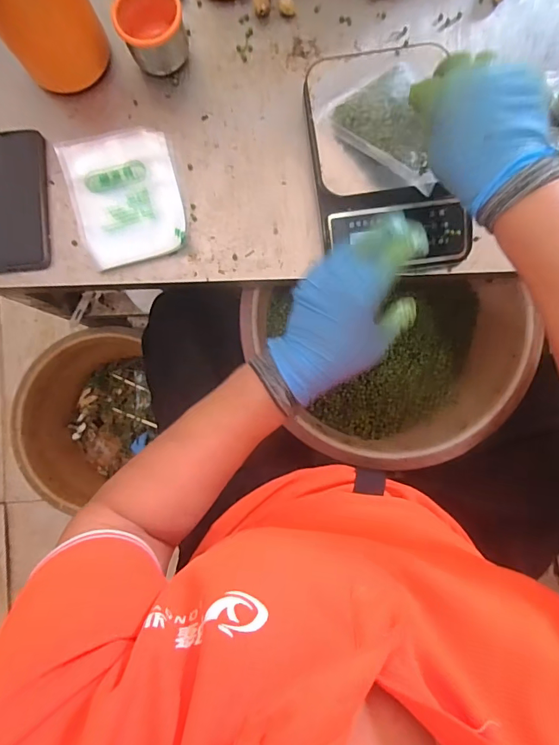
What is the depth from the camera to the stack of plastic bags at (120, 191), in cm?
47.3
